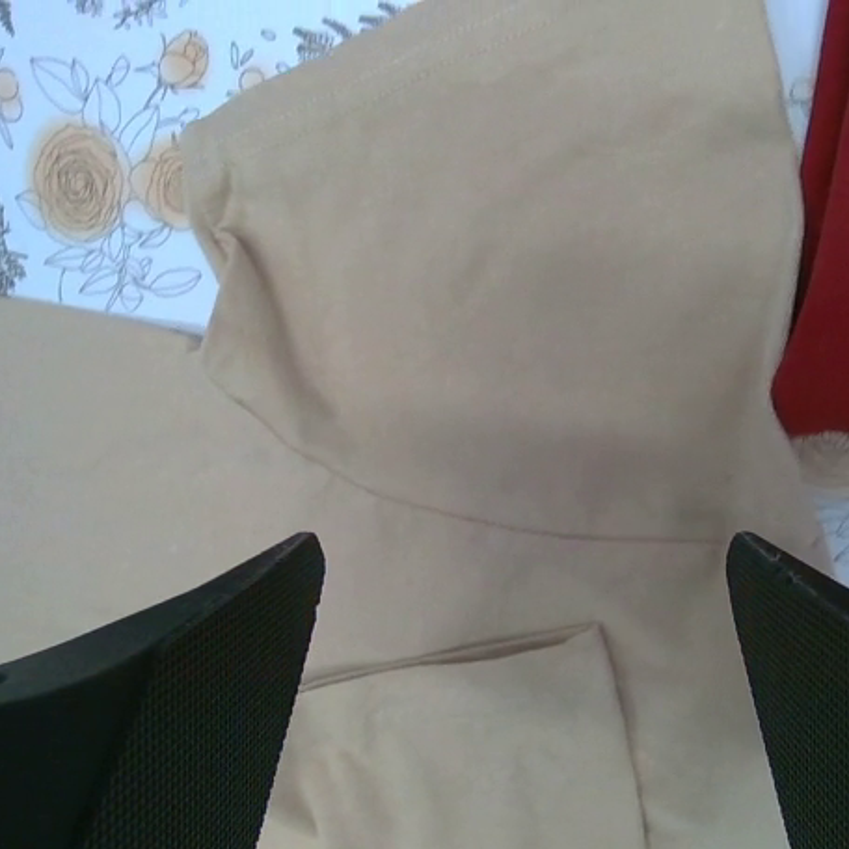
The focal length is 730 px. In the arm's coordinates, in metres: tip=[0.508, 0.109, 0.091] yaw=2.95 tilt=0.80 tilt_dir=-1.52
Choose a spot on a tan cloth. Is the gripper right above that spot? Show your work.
Tan cloth: pixel (498, 231)
Spot straight below the gripper: (585, 494)
Gap right in the picture ~ -0.026 m
Gap up in the picture ~ 0.077 m
Picture right, in the arm's axes = (cos(yaw), sin(yaw)) = (cos(2.95), sin(2.95)) = (-0.982, 0.190)
Picture up, in the arm's axes = (-sin(yaw), cos(yaw)) = (-0.190, -0.982)
Move = gap right * picture right + gap up * picture up = -0.026 * (-0.982, 0.190) + 0.077 * (-0.190, -0.982) = (0.011, -0.081) m
Goal = tip + move = (0.508, 0.109) + (0.011, -0.081) = (0.519, 0.028) m
Distance to move = sqrt(0.011**2 + (-0.081)**2) = 0.082 m
Lined up (within 0.02 m)? 0.082 >= 0.02, so no
